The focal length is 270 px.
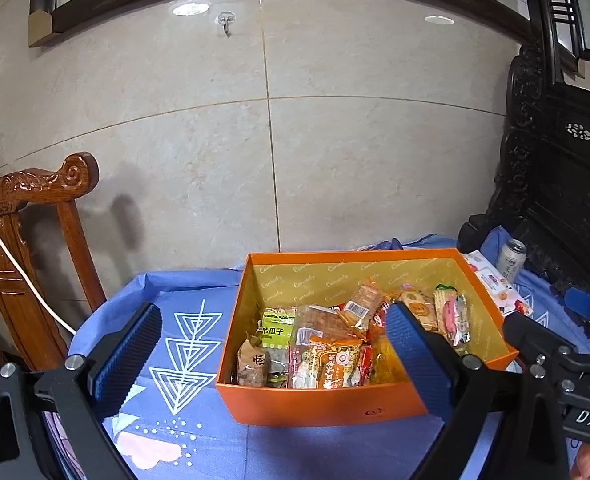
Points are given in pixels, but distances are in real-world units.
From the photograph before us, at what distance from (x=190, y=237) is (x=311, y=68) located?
37.2 cm

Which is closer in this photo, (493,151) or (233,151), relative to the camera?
(233,151)

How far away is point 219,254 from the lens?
523 millimetres

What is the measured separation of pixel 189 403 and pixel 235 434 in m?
0.08

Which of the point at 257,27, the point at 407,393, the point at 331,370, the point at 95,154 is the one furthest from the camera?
the point at 95,154

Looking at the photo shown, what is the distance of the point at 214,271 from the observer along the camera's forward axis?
502 mm

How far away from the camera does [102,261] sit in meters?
0.50

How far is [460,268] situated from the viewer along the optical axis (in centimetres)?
37.3

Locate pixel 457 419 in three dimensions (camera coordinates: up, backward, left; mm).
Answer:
(-45, -49, -42)

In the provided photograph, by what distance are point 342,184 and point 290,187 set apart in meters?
0.09

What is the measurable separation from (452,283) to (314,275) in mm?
231

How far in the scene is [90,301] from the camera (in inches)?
13.51

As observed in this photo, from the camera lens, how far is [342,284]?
42.7cm

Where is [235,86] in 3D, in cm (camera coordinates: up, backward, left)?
(23.8, -37.0, 8.9)

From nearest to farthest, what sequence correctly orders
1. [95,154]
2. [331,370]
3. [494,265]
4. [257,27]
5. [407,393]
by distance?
[407,393] < [331,370] < [257,27] < [95,154] < [494,265]

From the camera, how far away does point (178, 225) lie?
0.48 m

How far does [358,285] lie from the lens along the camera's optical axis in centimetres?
42.9

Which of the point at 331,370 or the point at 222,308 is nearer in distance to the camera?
the point at 331,370

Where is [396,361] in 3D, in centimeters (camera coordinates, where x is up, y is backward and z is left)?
(-14.2, -28.5, -12.1)

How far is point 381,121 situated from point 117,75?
46.1 cm

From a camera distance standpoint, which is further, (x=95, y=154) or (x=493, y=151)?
(x=493, y=151)

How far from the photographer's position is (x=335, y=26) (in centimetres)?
33.5

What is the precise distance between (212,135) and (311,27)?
24.1cm
